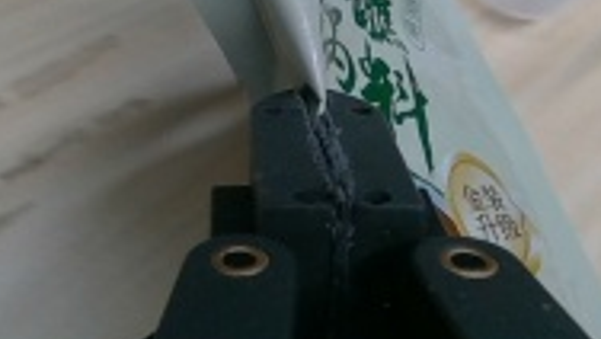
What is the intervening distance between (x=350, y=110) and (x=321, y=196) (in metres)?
0.029

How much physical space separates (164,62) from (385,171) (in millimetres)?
157

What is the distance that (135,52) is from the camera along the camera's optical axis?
22.9 centimetres

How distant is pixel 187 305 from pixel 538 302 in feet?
0.110

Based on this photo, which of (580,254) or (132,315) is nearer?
(132,315)

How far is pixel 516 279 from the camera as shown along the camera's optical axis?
7.2 centimetres

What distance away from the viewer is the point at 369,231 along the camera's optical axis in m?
0.081

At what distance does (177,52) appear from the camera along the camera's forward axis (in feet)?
0.764

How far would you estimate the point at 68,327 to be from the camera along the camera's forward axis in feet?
0.586

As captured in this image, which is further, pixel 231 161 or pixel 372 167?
pixel 231 161

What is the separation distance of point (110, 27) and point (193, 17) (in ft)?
0.098

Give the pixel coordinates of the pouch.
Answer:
(340, 27)

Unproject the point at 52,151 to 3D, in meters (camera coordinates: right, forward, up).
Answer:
(-0.075, 0.203, 0.005)

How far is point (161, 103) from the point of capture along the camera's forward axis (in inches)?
8.72

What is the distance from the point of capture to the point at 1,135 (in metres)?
0.201

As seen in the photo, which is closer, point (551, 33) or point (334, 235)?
point (334, 235)

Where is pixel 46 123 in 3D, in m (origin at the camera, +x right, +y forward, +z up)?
(-0.078, 0.208, 0.014)

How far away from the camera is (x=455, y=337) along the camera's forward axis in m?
0.065
